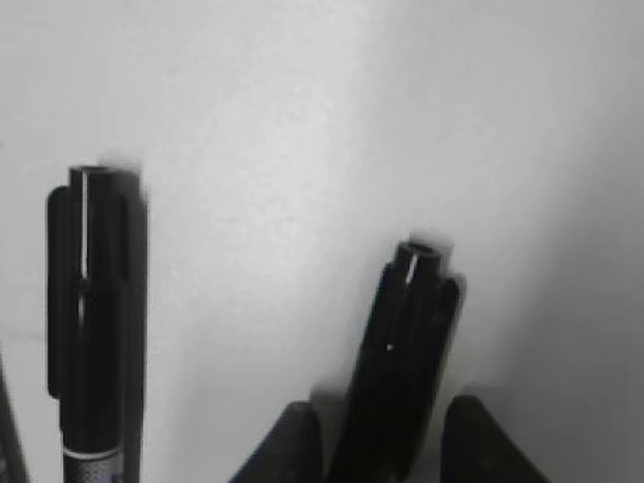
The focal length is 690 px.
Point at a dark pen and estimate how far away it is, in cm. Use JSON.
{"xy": [394, 382], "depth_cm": 10.4}
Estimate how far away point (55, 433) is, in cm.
11.7
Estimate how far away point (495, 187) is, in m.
0.10
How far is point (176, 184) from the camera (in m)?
0.10
